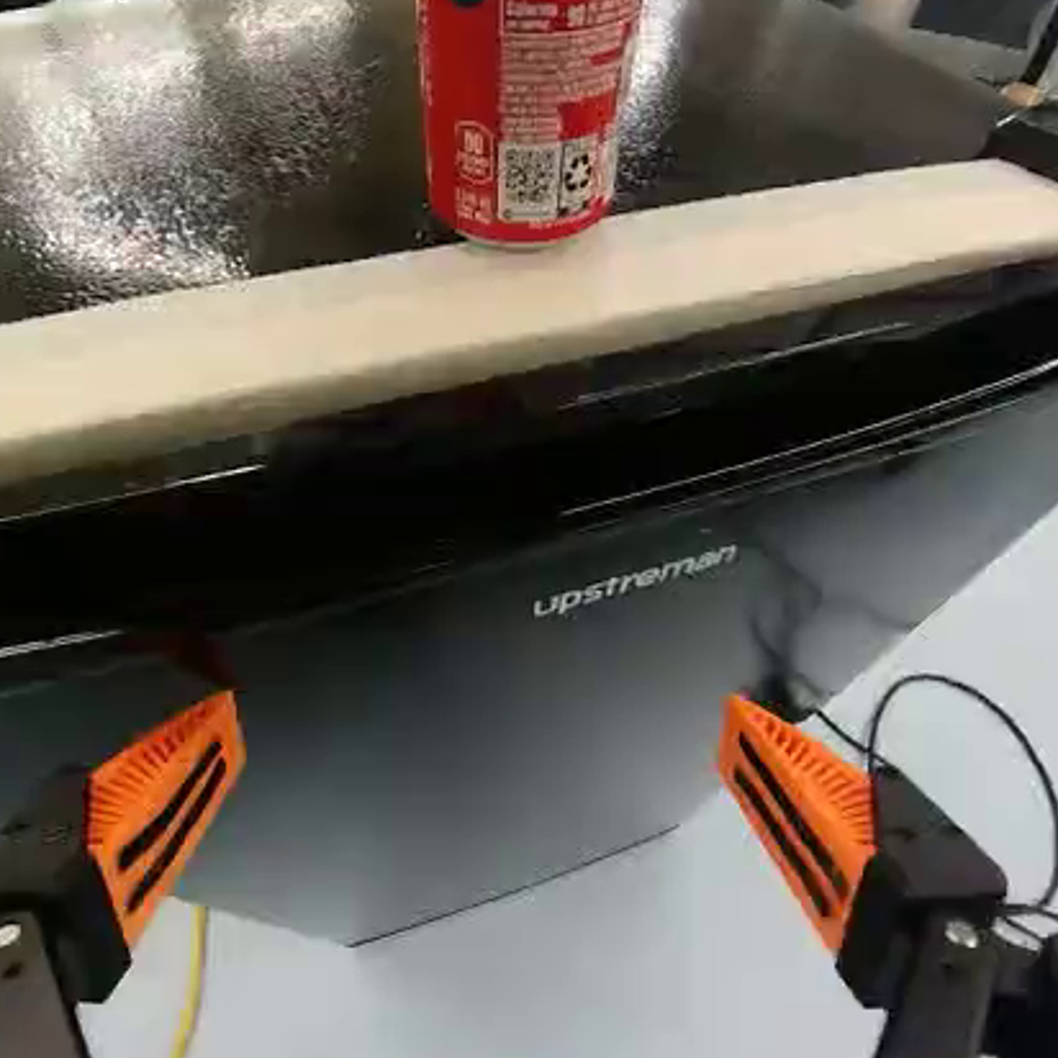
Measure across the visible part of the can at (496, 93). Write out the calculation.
True size ≈ 5.3 cm
Opposite edges: (422, 93), (622, 93)
Size in the image = 622 - 422 = 200 px
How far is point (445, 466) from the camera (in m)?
0.161
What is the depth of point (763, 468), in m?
0.180
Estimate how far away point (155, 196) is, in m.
0.219
